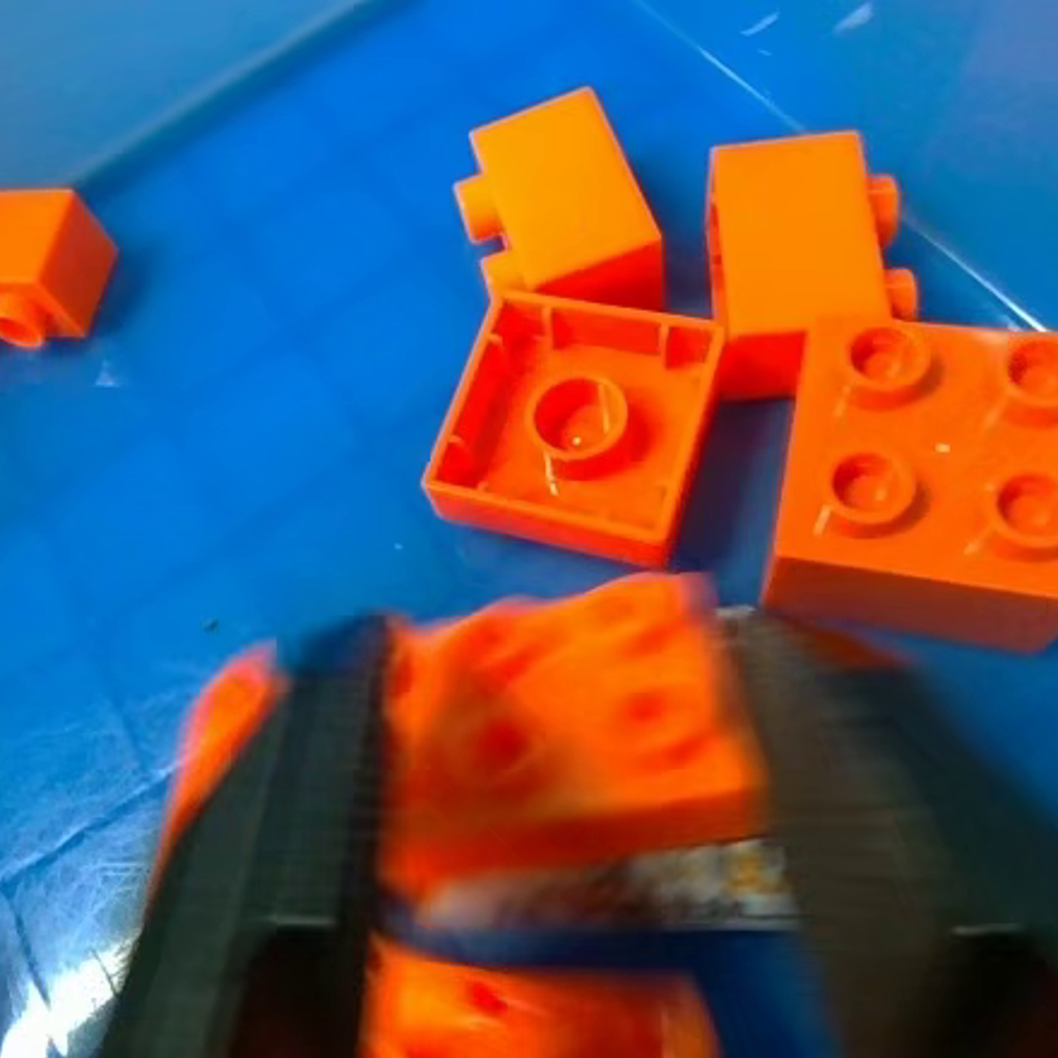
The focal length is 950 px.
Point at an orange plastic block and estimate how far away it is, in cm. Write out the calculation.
Location: (946, 479)
Edge pixels: (925, 634), (976, 331)
Size in the image = sqrt((976 - 925)^2 + (634 - 331)^2) = 307 px
Real size ≈ 3.6 cm
Distance from the camera = focal length * real size / size in the image = 950 * 3.6 / 307 = 11.1 cm
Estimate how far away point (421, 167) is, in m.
0.165
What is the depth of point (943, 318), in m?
0.133
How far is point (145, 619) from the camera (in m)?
0.141
